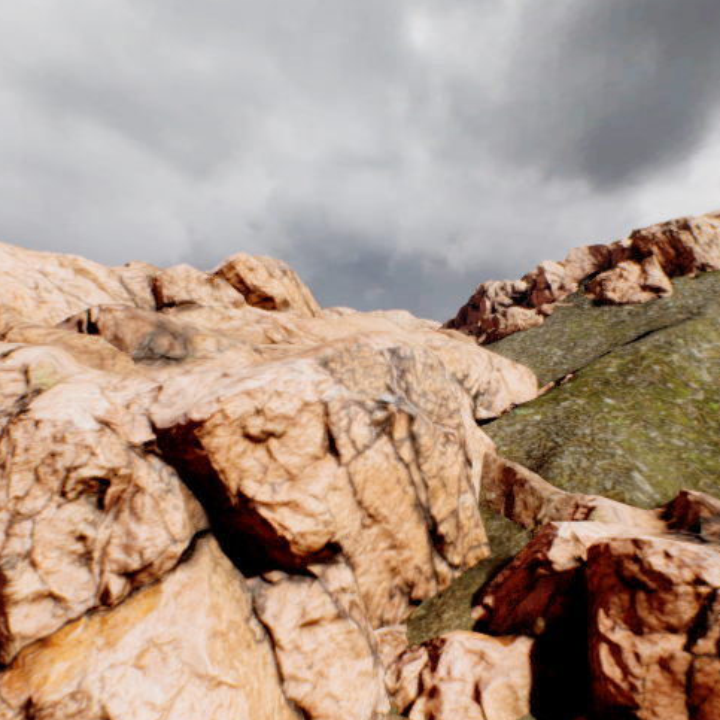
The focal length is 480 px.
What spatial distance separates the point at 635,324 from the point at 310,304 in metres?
51.5

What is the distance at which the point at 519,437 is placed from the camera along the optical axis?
1672 inches

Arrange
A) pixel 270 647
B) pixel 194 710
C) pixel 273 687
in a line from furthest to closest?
pixel 270 647 > pixel 273 687 > pixel 194 710

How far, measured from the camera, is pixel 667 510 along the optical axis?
1145 inches

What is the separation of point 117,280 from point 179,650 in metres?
35.3

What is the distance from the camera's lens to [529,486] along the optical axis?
32.8m

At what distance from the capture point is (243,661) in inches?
735

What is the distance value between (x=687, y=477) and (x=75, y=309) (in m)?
48.4

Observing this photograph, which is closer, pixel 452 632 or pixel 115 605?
pixel 115 605

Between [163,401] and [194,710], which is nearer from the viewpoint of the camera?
[194,710]

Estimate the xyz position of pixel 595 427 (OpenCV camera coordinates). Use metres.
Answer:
(20.65, 5.96, 39.82)

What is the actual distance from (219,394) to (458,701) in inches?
658

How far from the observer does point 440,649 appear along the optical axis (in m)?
21.1

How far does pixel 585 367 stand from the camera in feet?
181

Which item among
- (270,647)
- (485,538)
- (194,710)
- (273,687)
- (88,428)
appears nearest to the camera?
(194,710)

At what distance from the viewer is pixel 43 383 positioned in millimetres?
25776

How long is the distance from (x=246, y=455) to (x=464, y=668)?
1360 cm

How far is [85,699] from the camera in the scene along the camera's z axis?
51.0 feet

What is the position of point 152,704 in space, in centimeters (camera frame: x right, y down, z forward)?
(-700, 1174, 1577)

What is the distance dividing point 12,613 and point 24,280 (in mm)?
26365

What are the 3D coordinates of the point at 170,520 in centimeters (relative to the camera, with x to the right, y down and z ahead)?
(-807, 702, 2064)

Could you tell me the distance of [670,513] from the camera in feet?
93.7
